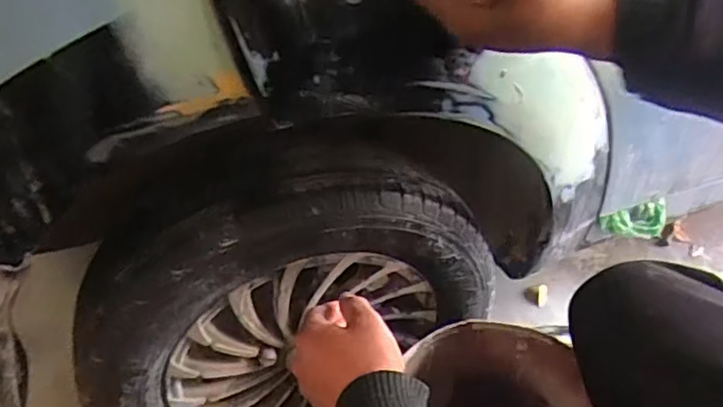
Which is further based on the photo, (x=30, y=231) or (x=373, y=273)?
(x=373, y=273)

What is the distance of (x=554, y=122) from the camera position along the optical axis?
573 mm

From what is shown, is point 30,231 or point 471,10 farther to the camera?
point 30,231

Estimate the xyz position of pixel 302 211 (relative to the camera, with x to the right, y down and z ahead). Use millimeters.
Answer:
(-53, 7, 551)

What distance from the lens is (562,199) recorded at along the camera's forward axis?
65.9cm

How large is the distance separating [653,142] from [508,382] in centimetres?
34.1

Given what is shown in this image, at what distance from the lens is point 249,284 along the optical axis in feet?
1.972

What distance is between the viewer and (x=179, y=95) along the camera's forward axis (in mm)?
410

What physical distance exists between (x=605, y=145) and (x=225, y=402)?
0.520 metres

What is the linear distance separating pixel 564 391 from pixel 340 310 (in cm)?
31.3

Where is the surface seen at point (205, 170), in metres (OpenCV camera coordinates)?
(-0.142, -0.030, 0.557)

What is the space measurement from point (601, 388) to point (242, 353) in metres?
0.371

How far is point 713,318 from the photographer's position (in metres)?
0.539

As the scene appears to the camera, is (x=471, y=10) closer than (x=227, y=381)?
Yes

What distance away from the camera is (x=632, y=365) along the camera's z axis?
55.5 cm

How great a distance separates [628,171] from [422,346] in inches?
12.71

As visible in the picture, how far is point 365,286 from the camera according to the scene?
2.204ft

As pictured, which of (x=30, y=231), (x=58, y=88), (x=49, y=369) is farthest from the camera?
(x=49, y=369)

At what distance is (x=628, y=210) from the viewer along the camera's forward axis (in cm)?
78.9

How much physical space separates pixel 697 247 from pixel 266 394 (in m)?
0.837

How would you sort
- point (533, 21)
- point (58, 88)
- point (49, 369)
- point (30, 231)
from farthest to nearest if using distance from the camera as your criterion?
point (49, 369) → point (30, 231) → point (58, 88) → point (533, 21)

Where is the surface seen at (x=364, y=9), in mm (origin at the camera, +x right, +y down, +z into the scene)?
(2, -127, 401)

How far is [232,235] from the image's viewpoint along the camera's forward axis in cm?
54.7
